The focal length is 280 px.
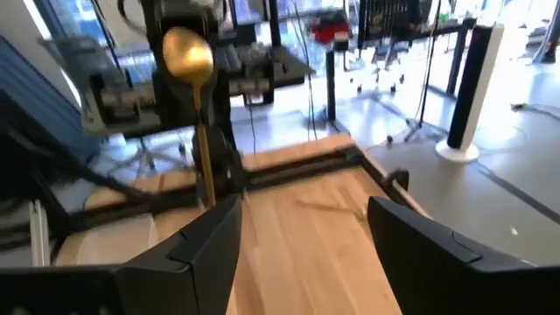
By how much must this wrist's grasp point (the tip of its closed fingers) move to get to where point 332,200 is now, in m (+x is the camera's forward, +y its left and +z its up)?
(0.541, -0.098, -0.081)

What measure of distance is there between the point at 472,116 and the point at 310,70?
5.065 ft

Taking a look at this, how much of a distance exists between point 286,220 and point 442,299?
55.8 centimetres

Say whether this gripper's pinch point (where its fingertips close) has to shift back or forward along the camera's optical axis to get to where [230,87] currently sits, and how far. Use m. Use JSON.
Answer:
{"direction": "forward", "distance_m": 0.210}

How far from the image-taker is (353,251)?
0.529 metres

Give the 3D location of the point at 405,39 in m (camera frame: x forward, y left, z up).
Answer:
(2.190, -0.934, 0.913)

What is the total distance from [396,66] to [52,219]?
3720 mm

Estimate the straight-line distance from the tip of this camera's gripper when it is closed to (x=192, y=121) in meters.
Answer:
0.177

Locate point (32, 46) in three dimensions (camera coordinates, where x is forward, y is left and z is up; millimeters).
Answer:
(2575, 2323, 1013)

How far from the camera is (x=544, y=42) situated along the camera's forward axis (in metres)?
3.514

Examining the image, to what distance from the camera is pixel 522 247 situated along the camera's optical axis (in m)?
1.450

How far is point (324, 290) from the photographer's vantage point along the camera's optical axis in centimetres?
46.9

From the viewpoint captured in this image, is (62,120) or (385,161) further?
(62,120)

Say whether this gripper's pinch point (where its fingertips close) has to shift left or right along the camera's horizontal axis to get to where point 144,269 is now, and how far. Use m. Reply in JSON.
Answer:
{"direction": "left", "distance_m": 0.031}

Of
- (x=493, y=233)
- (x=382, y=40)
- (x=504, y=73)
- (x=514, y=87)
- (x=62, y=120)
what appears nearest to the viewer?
(x=493, y=233)

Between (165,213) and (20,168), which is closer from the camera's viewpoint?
(20,168)

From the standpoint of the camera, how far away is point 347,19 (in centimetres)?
243.2

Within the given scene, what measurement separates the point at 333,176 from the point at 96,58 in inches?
76.20

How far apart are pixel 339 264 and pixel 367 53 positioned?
335.7cm

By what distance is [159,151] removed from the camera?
248.3cm

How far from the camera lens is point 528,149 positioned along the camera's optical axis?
214.3cm

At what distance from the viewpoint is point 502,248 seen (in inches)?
57.36

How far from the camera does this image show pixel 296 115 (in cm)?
301.7

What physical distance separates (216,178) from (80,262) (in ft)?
1.012

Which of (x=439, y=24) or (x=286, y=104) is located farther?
(x=286, y=104)

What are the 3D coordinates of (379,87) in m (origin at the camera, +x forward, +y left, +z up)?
(3.487, -1.157, 0.865)

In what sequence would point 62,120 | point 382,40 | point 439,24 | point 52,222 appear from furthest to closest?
point 62,120 → point 439,24 → point 382,40 → point 52,222
